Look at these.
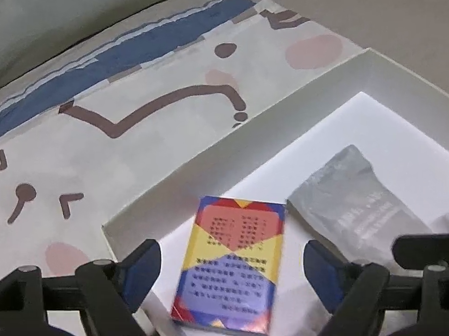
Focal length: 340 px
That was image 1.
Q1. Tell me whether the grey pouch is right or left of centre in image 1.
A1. Right.

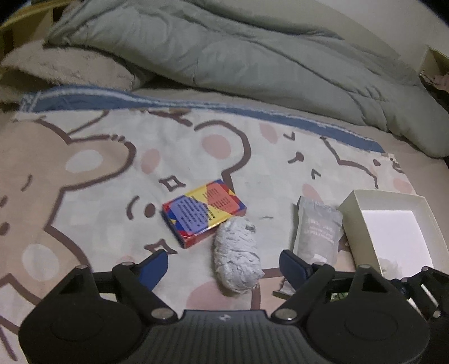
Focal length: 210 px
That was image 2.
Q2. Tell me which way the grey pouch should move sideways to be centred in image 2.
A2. Left.

